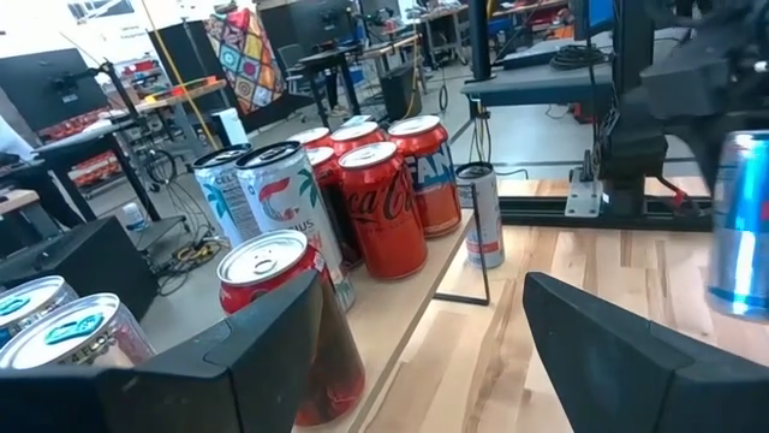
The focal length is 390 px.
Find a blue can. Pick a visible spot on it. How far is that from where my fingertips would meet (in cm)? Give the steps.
Where the fingertips would meet: at (424, 288), depth ≈ 11.0 cm
Blue can: at (738, 278), depth ≈ 28.0 cm
Forward = object depth - fingertip depth = 28.0 - 11.0 = 17.0 cm
Right of the fingertips ≈ 24.5 cm
Down from the fingertips ≈ 2.3 cm
Straight-line distance = √(forward² + right² + down²) = √(17.0² + 24.5² + 2.3²) = 29.9 cm
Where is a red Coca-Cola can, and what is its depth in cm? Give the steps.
Position in the image: (377, 188)
Opposite edges: (352, 219), (415, 203)
Size in pixels = √((415 - 352)² + (219 - 203)²) = 65 px
True size ≈ 6.0 cm
Distance = focal length · true size / size in pixels = 390 · 6.0 / 65 = 36.0 cm
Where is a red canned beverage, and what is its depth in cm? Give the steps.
Position in the image: (351, 137)
Opposite edges: (333, 144), (380, 128)
Size in pixels = √((380 - 333)² + (144 - 128)²) = 50 px
True size ≈ 5.4 cm
Distance = focal length · true size / size in pixels = 390 · 5.4 / 50 = 42.1 cm
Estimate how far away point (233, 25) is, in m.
5.120
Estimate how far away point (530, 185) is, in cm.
78.5
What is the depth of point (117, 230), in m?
2.281
